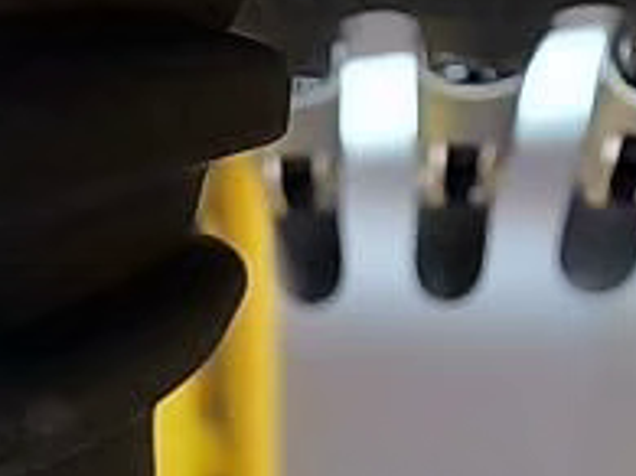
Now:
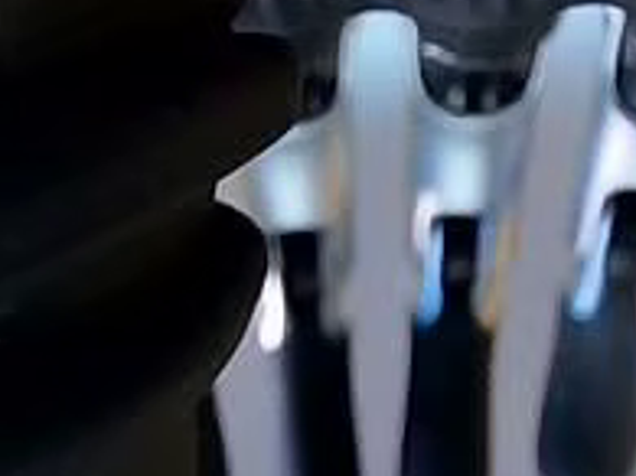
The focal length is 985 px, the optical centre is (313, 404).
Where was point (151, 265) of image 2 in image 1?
on the gripper
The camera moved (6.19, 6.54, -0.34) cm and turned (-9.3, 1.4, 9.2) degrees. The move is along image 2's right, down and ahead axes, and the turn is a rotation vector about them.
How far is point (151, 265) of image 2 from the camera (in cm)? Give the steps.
Match in image 1: it moves with the camera, so can't triangulate
Depth by eye ≈ 7.7 cm
